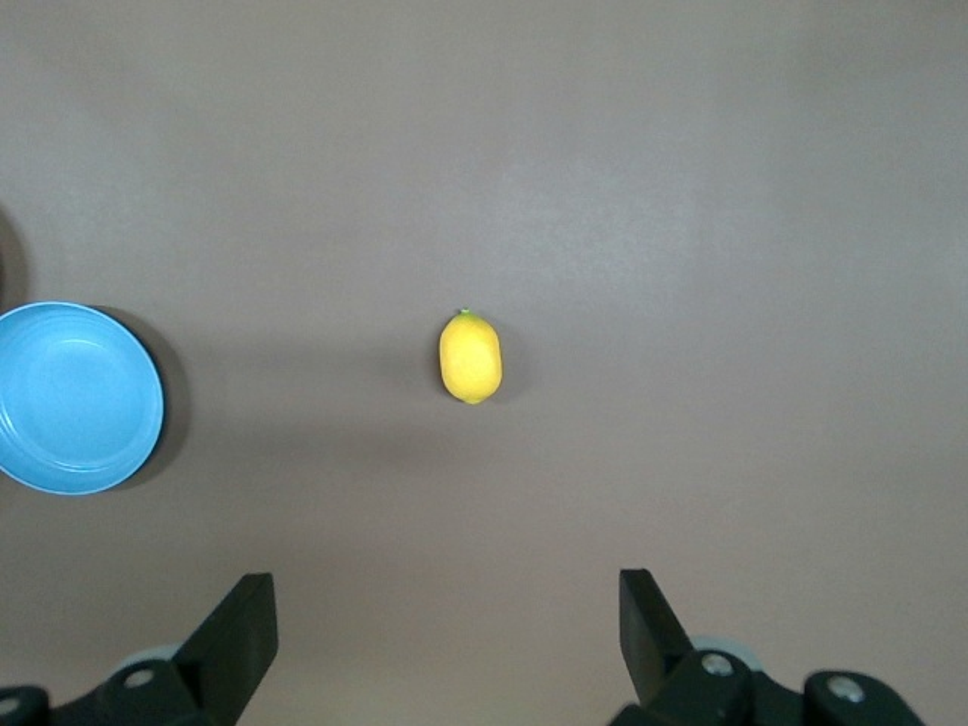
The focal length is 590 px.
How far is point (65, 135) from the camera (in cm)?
57.7
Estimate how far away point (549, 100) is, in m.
0.576
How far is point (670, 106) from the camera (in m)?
0.578
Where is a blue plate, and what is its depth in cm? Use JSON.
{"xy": [76, 400], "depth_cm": 60.5}
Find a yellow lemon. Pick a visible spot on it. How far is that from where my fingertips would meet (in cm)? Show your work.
Where the fingertips would meet: at (448, 578), depth ~ 16.4 cm
Yellow lemon: at (471, 356), depth ~ 55.1 cm
Forward = object depth - fingertip depth = 55.1 - 16.4 = 38.7 cm
Right of the fingertips ~ -0.4 cm
Down from the fingertips ~ -6.8 cm
Straight-line distance = sqrt(forward**2 + right**2 + down**2) = sqrt(38.7**2 + (-0.4)**2 + (-6.8)**2) = 39.3 cm
